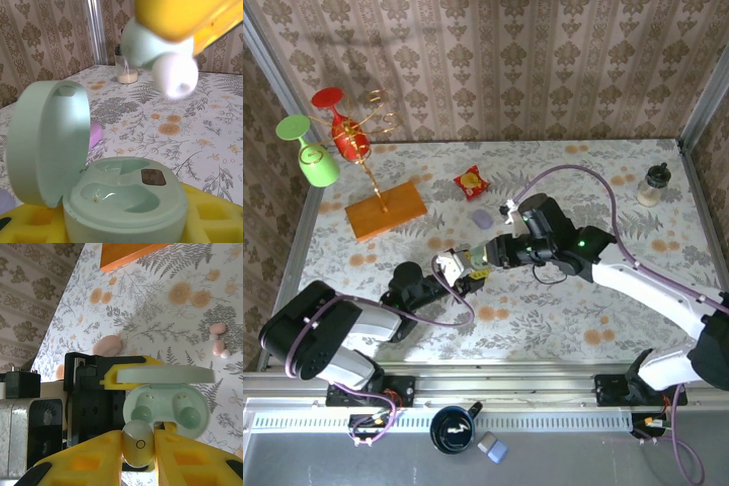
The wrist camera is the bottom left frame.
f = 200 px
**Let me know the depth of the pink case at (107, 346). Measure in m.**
The pink case at (107, 346) sits about 0.358 m away.

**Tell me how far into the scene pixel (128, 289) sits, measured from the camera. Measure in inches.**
It's roughly 15.9 in from the lens.

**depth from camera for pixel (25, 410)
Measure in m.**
Close to 0.103 m.

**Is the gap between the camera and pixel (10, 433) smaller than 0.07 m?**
no

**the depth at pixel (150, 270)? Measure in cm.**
Roughly 37.5 cm from the viewpoint.

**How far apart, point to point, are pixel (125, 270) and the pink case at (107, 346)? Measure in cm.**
Around 18.1 cm.

